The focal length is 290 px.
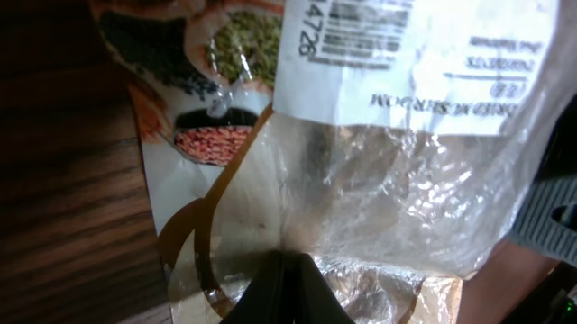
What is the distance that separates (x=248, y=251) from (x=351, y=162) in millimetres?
43

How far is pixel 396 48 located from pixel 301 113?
3.0 centimetres

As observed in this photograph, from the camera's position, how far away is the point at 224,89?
0.069 metres

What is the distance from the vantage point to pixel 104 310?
2.87 inches

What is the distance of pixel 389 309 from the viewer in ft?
0.441

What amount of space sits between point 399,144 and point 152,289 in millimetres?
84

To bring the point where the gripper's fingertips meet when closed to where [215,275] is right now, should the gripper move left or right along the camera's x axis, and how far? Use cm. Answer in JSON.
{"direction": "left", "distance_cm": 2.2}

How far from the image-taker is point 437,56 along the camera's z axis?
0.081m

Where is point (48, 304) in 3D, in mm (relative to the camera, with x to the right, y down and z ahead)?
(-54, 32, 65)

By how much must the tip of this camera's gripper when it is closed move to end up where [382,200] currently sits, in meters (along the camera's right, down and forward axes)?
(0.033, -0.021, 0.006)

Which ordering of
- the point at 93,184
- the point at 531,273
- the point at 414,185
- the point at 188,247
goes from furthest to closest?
the point at 531,273, the point at 414,185, the point at 188,247, the point at 93,184

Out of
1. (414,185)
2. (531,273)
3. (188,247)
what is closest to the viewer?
(188,247)

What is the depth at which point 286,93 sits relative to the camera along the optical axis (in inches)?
3.03

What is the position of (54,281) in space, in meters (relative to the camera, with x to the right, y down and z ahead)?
(-0.052, 0.026, 0.064)

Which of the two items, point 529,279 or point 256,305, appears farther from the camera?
point 529,279

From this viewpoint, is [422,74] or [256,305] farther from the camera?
[422,74]

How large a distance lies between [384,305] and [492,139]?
0.276ft

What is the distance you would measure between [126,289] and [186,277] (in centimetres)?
1.6

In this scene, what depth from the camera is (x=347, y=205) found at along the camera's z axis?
0.323 ft

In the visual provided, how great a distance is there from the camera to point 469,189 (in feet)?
0.344

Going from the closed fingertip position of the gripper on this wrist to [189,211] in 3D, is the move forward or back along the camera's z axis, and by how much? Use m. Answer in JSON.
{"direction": "back", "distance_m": 0.017}

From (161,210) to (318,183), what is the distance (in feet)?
0.150

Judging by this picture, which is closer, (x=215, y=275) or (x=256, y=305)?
(x=256, y=305)

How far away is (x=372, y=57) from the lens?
7.6 cm

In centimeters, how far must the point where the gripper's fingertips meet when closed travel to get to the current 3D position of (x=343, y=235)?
2.3

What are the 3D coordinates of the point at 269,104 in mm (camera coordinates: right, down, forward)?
(-5, -15, 77)

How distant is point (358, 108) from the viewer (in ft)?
0.273
